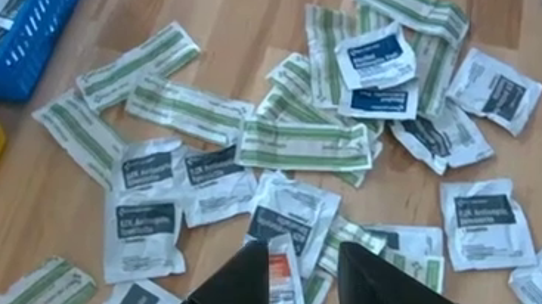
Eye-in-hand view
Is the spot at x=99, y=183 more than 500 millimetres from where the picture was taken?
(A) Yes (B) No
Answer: (B) No
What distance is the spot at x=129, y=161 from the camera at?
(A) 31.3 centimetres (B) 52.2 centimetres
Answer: (A) 31.3 centimetres
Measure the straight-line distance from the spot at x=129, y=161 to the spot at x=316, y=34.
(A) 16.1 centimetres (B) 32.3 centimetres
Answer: (A) 16.1 centimetres
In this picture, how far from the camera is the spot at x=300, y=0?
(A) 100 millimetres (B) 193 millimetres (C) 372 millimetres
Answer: (C) 372 millimetres
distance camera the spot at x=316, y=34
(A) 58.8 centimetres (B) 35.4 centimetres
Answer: (B) 35.4 centimetres
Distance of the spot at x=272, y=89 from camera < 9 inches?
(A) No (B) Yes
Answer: (A) No
